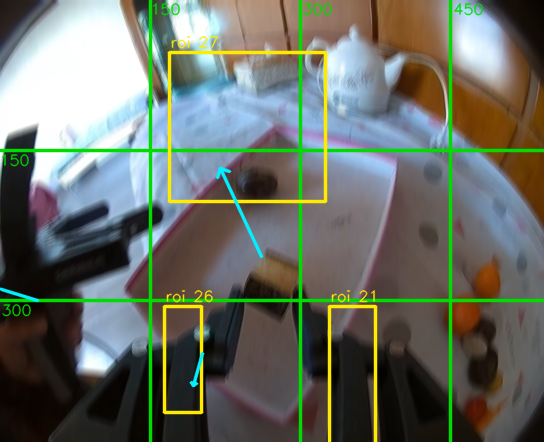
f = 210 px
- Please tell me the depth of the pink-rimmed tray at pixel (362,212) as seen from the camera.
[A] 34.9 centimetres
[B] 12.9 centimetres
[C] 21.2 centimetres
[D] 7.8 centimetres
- C
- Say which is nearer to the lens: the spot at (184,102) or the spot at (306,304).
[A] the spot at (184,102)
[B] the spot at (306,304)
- B
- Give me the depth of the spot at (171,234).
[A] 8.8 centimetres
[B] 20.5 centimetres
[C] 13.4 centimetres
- B
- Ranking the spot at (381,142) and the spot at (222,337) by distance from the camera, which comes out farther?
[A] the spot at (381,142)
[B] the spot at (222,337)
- A
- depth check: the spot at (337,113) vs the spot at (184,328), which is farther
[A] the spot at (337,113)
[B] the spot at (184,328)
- A
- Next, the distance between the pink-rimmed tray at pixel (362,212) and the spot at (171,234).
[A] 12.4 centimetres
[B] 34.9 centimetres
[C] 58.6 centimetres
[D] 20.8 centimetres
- D
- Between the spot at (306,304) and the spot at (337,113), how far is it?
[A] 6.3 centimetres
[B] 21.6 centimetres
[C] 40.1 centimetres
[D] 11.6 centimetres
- C
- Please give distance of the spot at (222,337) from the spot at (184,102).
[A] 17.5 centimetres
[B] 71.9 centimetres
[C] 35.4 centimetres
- B
